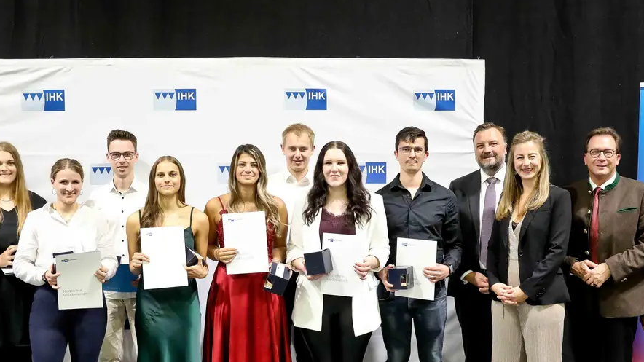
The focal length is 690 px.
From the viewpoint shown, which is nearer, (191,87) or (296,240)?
(296,240)

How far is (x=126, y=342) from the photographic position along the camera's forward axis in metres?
4.28

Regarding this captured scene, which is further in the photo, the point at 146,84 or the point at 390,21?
the point at 390,21

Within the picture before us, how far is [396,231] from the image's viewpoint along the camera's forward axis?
3.78 metres

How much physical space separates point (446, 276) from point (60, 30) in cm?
345

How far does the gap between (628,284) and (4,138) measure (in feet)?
12.5

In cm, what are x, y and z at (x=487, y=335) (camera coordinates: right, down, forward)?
(93, 88, 400)

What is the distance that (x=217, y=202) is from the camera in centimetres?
356

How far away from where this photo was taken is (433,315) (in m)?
3.88

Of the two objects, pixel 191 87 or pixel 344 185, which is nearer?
pixel 344 185

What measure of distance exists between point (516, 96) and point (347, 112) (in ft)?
5.50

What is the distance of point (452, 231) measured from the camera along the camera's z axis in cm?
387

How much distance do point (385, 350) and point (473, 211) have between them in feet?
4.02

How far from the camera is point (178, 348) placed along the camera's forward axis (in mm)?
3502

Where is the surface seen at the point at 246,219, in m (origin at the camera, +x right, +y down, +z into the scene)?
(-0.38, 0.19, 3.38)

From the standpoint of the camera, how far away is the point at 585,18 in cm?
563

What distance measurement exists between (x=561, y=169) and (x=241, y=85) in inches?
106

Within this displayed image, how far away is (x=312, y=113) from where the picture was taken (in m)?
4.59

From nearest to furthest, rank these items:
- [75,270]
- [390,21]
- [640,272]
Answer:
1. [75,270]
2. [640,272]
3. [390,21]

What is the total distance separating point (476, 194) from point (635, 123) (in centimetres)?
232

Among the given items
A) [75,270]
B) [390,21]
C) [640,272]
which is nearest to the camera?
[75,270]

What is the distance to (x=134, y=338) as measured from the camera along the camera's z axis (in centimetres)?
435

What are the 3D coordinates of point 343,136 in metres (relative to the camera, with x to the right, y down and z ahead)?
(0.13, -0.29, 4.62)
